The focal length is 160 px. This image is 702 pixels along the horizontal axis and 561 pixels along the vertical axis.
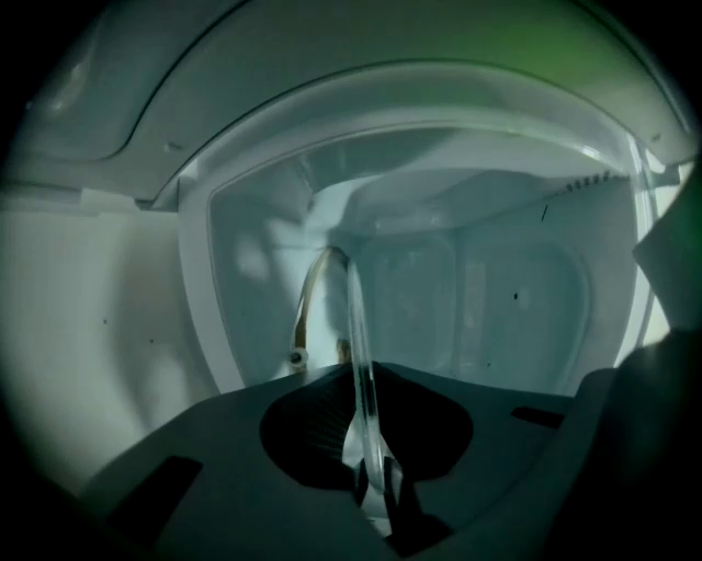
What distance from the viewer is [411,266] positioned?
0.266 metres

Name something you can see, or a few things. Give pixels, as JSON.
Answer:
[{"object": "clear glass turntable plate", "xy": [357, 352]}, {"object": "roller ring", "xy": [303, 322]}]

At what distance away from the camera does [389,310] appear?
0.268m

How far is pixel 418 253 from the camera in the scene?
0.265 meters

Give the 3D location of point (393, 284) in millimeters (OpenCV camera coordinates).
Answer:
(62, 7, 261)

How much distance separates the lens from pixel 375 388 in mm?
88

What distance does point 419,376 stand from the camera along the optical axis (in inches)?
2.80

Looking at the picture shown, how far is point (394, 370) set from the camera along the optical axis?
8.1cm

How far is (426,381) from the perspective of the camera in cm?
6.5

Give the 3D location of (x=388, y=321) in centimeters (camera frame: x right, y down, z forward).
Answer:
(5.8, 7.0, 27.2)

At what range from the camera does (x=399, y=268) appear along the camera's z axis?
10.27 inches
